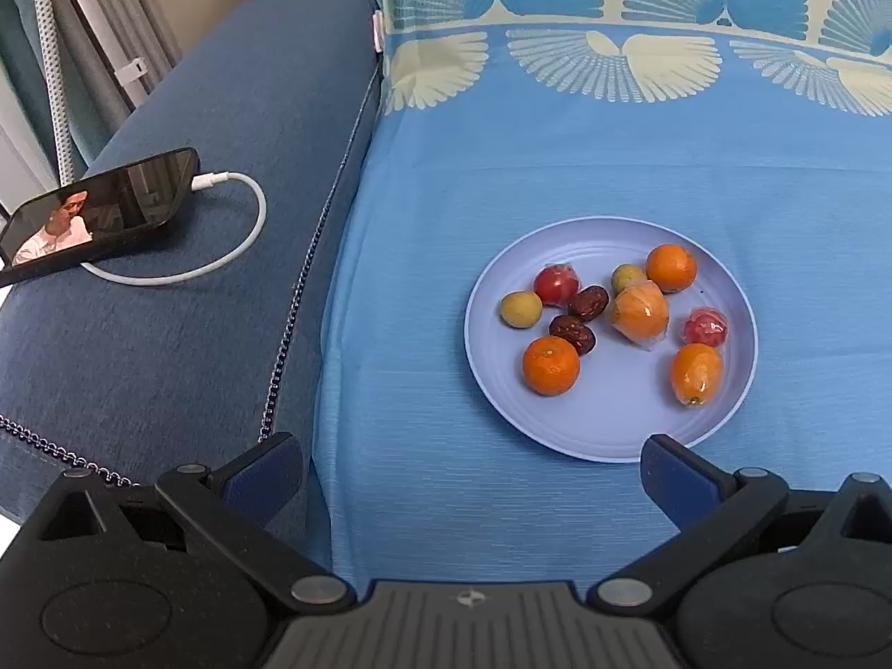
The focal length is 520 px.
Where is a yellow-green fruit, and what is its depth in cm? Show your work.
Pixel: (519, 310)
Endpoints: (499, 310), (541, 310)
Size in pixels = 541 − 499 = 42 px
Actual size ≈ 2.9 cm
Depth = focal length × actual size ÷ size in pixels = 520 × 2.9 ÷ 42 = 35.9 cm
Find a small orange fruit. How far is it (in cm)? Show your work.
Pixel: (550, 364)
Endpoints: (551, 336), (551, 395)
Size in pixels = 395 − 336 = 59 px
Actual size ≈ 3.7 cm
Depth = focal length × actual size ÷ size in pixels = 520 × 3.7 ÷ 59 = 32.6 cm
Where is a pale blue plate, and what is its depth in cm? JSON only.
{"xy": [620, 399], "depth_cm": 32.4}
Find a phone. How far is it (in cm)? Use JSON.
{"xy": [91, 218], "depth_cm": 24.6}
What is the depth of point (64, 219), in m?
0.248
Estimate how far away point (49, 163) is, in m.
0.667
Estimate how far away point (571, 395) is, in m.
0.329
